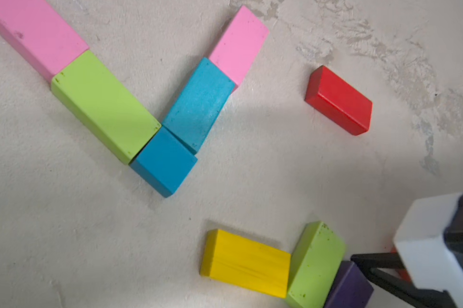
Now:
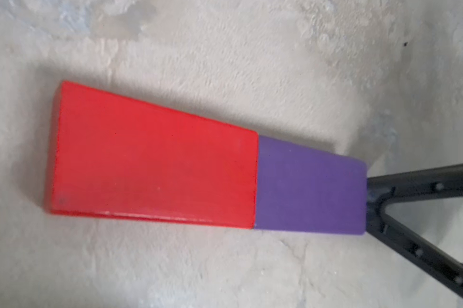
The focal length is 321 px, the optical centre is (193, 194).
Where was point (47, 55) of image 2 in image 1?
[309, 64]
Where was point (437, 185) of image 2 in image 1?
moved
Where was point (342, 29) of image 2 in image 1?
[402, 80]
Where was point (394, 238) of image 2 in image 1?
moved
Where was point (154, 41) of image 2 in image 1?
[334, 67]
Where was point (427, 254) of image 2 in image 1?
moved
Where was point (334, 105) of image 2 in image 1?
[398, 109]
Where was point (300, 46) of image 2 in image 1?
[383, 82]
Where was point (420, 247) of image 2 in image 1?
moved
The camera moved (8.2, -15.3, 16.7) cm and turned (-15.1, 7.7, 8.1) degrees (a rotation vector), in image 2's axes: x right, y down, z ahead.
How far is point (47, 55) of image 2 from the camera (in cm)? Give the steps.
In image 1: (309, 64)
Lens distortion: small, but non-square pixels can throw off triangulation
Depth by eye ≈ 8.3 cm
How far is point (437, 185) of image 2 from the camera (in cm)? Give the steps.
In image 1: it moved, so can't triangulate
Depth by eye ≈ 13.4 cm
